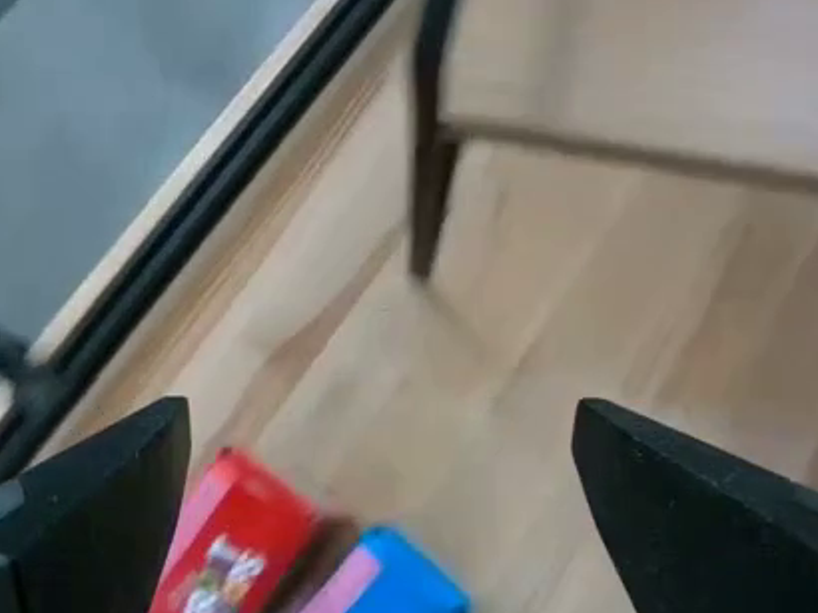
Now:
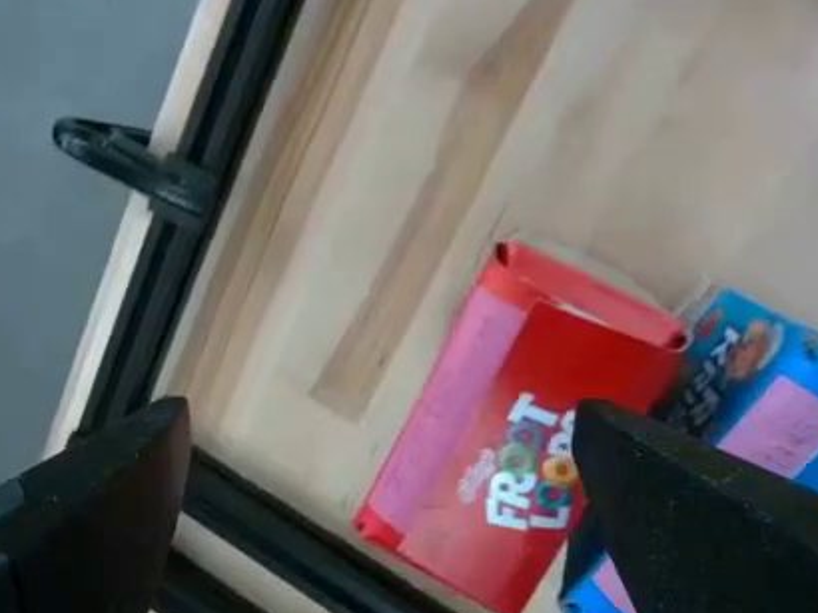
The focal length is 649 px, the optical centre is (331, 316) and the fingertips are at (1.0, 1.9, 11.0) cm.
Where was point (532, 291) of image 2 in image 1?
[236, 474]
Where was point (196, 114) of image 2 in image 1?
[68, 342]
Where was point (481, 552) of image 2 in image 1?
out of view
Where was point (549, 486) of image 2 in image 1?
[225, 603]
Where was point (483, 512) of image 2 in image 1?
out of view
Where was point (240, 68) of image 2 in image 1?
[108, 319]
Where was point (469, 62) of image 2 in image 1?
[271, 349]
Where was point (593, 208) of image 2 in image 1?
[336, 458]
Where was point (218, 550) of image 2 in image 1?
out of view
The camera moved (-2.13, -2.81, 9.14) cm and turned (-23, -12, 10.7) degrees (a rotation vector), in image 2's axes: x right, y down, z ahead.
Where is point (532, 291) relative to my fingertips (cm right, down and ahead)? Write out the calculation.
In image 1: (236, 474)
Lens distortion: small
Without the rotation = (236, 474) rotated by (23, 12, -10.7) degrees = (380, 212)
Disparity in x = 380 − 532 = -152 px
Pixels from centre = 380 − 331 = 49 px
Depth = (focal length × move right − pixels from centre × move ahead) / disparity = (649 × (-2.13) − 49 × 9.14) / (-152) = (-1382.37 − 447.86) / (-152) = -1830.23 / (-152) = 12.0 cm
Right of the camera = (x − centre x) × depth / focal length = (532 − 331) × 12.0 / 649 = 3.7 cm
Down from the camera = (y − centre y) × depth / focal length = (291 − 316) × 12.0 / 649 = -0.5 cm
Offset = (right, down, depth) − fingertips = (3.7, -0.5, 12.0) − (1.0, 1.9, 11.0) = (2.7, -2.4, 1.0) cm
Between the fingers? no
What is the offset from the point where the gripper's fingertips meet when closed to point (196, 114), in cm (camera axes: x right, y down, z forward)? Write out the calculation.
In image 1: (68, 342)
Lens distortion: small
Without the rotation = (68, 342) rotated by (23, 12, -10.7) degrees = (192, 115)
Disparity in x = 192 − 196 = -4 px, too small to triangulate
Estimated depth ≈ 25.8 cm
Right of the camera = (x − centre x) × depth / focal length = (196 − 331) × 25.8 / 649 = -5.4 cm
Down from the camera = (y − centre y) × depth / focal length = (114 − 316) × 25.8 / 649 = -8.0 cm
Offset = (right, down, depth) − fingertips = (-5.4, -8.0, 25.8) − (1.0, 1.9, 11.0) = (-6.4, -9.9, 14.8) cm
Between the fingers? no
